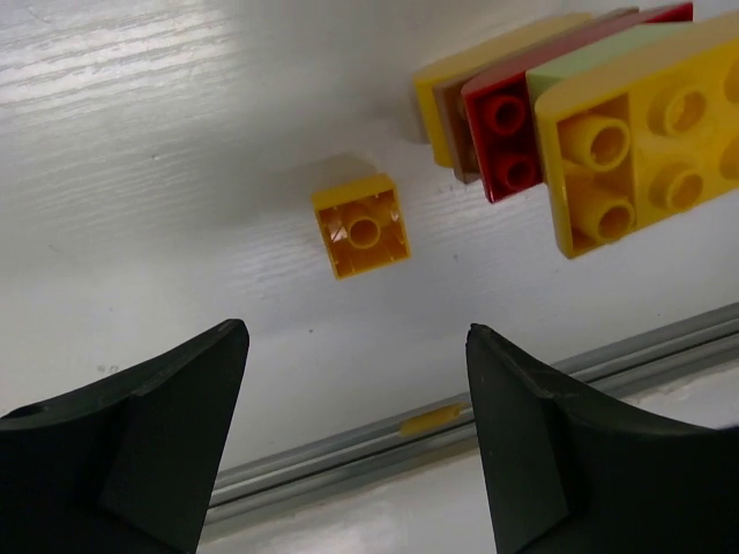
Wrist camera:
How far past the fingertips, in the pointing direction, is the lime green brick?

0.024 m.

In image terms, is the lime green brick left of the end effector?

No.

